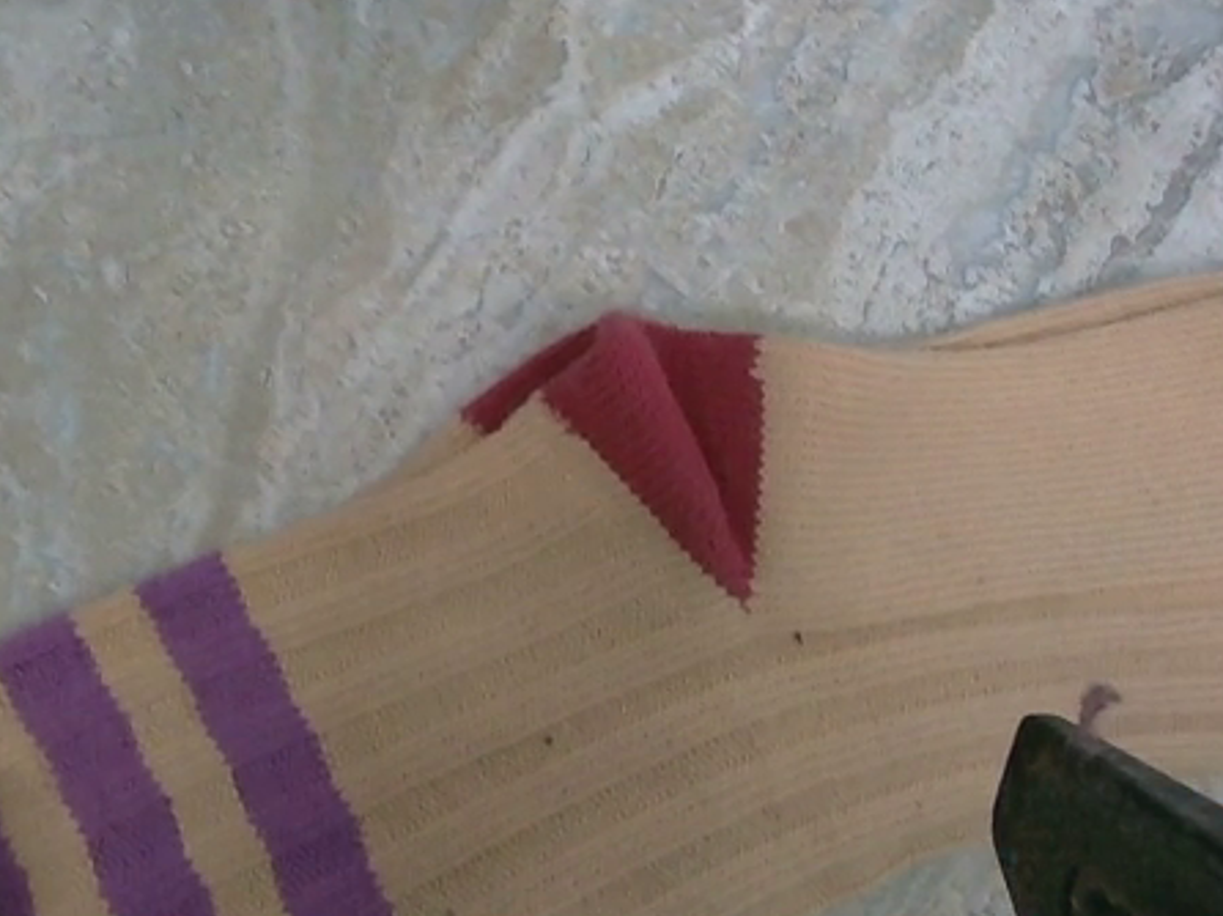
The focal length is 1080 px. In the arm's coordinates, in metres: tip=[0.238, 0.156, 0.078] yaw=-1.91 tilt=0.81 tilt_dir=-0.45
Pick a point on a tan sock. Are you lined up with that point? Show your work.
Tan sock: pixel (722, 637)
Going straight down, the gripper lands at: (432, 782)
Gap right in the picture ≈ 0.043 m
Gap up in the picture ≈ 0.020 m
Picture right, in the arm's axes = (cos(yaw), sin(yaw)) = (cos(-1.91), sin(-1.91)) = (-0.333, -0.943)
Picture up, in the arm's axes = (-sin(yaw), cos(yaw)) = (0.943, -0.333)
Move = gap right × picture right + gap up × picture up = 0.043 × (-0.333, -0.943) + 0.020 × (0.943, -0.333) = (0.005, -0.047) m
Target = tip + move = (0.238, 0.156) + (0.005, -0.047) = (0.243, 0.109) m
Length of the move = √(0.005² + (-0.047)²) = 0.047 m
Lined up (within 0.02 m)? 0.047 ≥ 0.02, so no
